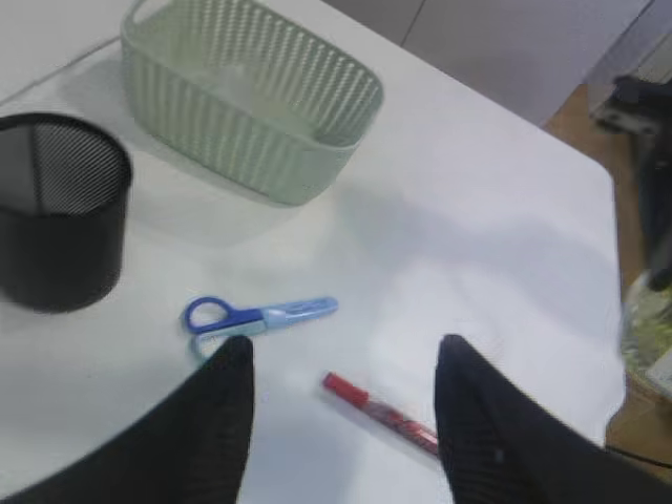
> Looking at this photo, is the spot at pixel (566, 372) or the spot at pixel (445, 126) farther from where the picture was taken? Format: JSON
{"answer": "spot at pixel (445, 126)"}
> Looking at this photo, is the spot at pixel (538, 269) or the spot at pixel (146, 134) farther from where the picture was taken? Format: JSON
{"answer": "spot at pixel (538, 269)"}
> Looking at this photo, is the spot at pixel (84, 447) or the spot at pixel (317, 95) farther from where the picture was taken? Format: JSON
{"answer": "spot at pixel (317, 95)"}
